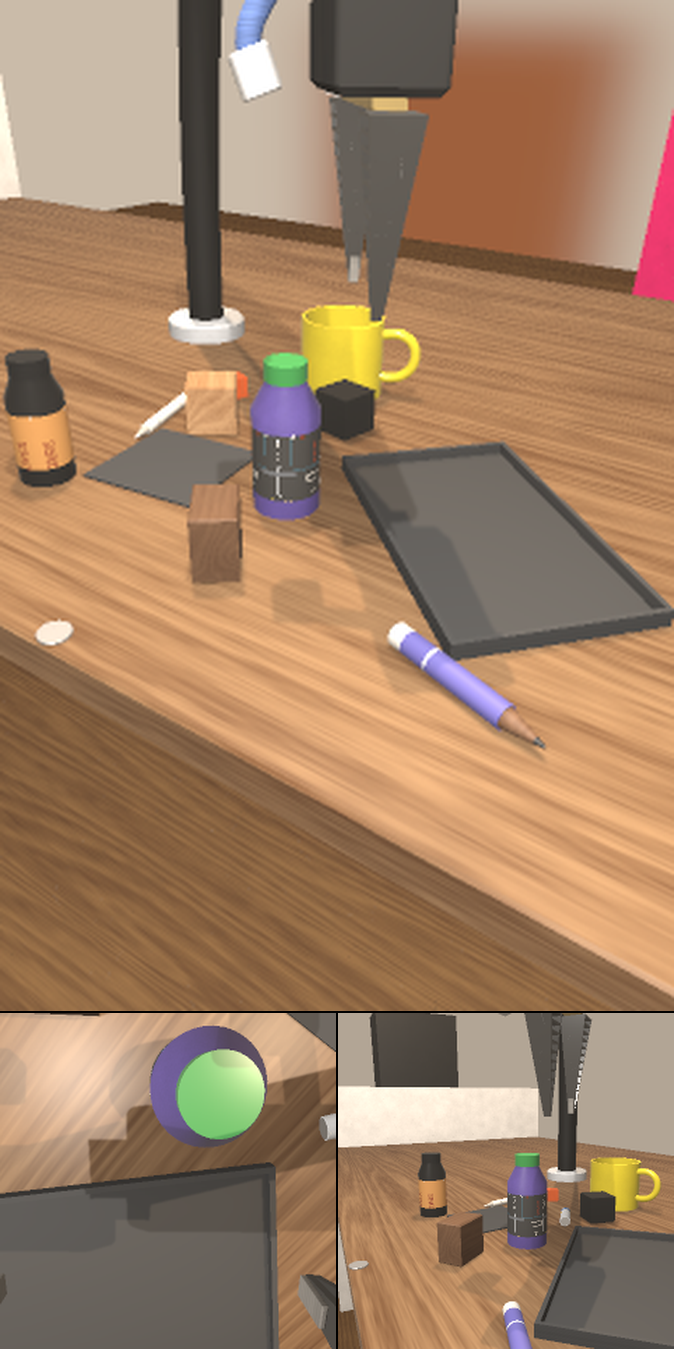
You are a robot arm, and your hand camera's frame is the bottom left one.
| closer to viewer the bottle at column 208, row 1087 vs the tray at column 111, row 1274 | bottle |
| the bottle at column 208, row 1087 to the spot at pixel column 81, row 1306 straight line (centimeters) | 20 |
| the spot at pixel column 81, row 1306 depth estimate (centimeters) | 29 |
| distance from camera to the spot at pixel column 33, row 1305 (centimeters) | 29 |
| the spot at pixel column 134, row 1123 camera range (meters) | 0.27 |
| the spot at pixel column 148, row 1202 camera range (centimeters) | 28 |
